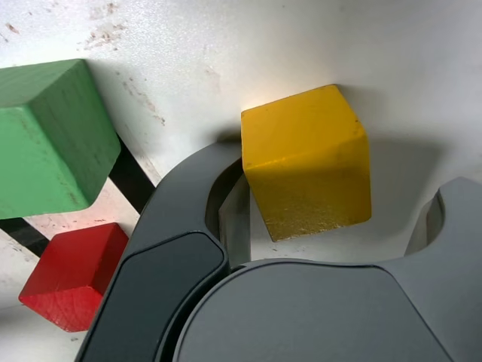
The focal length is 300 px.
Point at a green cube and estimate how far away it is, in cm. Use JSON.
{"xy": [61, 147], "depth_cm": 9.3}
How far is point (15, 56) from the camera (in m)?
0.10
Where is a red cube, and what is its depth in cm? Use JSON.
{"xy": [64, 289], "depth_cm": 14.0}
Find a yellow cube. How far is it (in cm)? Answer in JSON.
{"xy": [306, 157], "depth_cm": 8.9}
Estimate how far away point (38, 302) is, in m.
0.14
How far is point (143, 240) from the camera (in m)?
0.08
